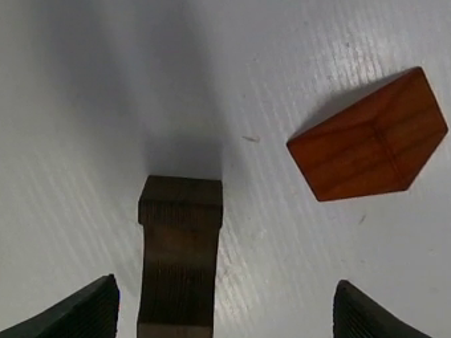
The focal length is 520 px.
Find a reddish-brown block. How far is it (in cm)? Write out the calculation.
Location: (370, 150)
Endpoints: (311, 186), (439, 110)
Size in the image = √((439 - 311)² + (186 - 110)²) = 149 px
Actual size ≈ 5.7 cm
Distance from the camera = focal length · actual size / size in the image = 520 · 5.7 / 149 = 19.9 cm
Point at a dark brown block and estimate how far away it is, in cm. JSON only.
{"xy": [179, 208], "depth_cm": 18.2}
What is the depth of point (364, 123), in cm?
17.7
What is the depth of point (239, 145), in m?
0.203
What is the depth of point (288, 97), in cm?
19.7
